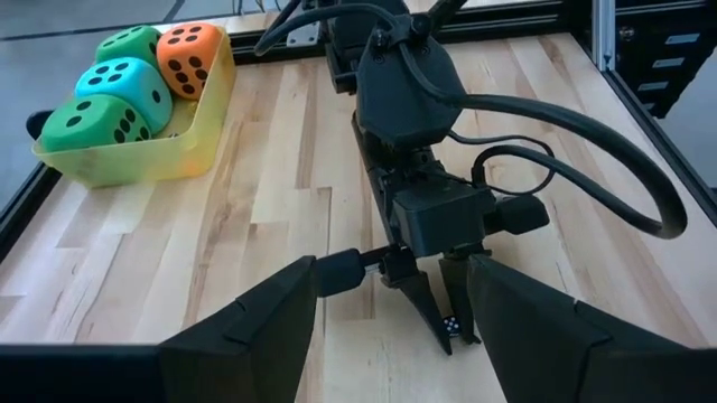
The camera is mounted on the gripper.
The left/right displacement of the yellow bin near x=170, y=157 relative to the tool tip is 22.8cm left.
